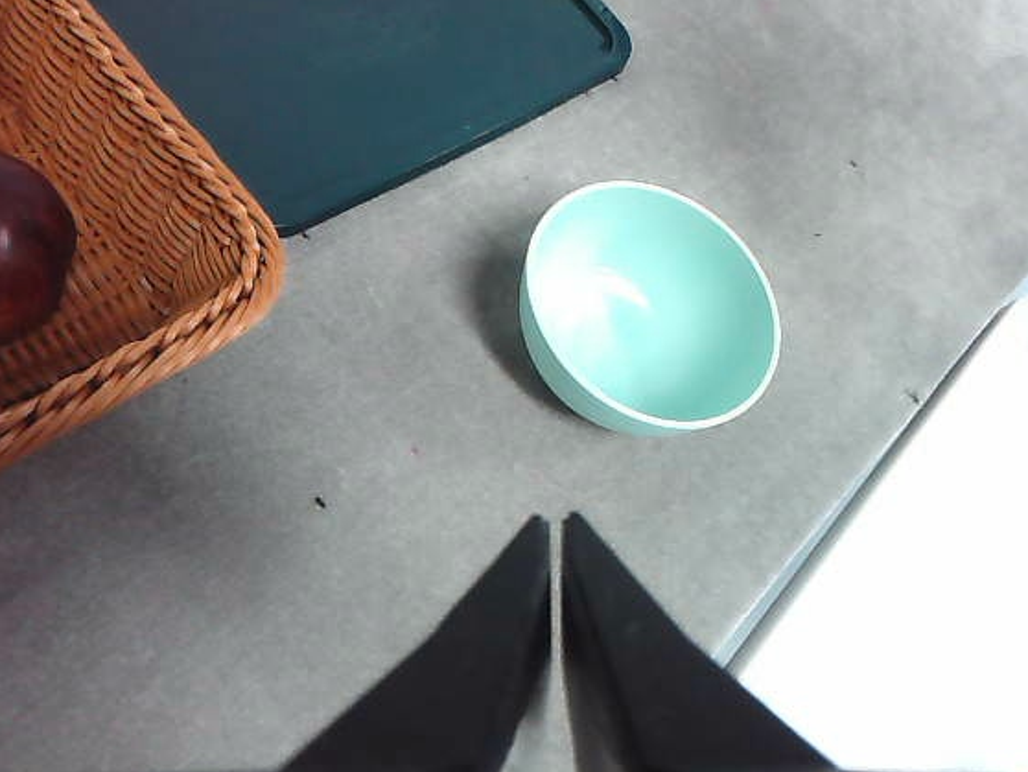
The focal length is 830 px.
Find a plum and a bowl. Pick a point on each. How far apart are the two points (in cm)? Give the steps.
Plum: pixel (0, 251), depth: about 26.6 cm
Bowl: pixel (649, 306), depth: about 42.7 cm
Offset across the image: about 22.4 cm
Depth offset = 42.7 - 26.6 = 16.1 cm
Distance = sqrt(offset across the image^2 + depth offset^2) = sqrt(22.4^2 + 16.1^2) = 27.6 cm
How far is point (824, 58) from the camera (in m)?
0.578
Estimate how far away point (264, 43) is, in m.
0.412
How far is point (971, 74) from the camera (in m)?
0.635
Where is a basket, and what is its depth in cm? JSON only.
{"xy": [140, 209], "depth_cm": 32.4}
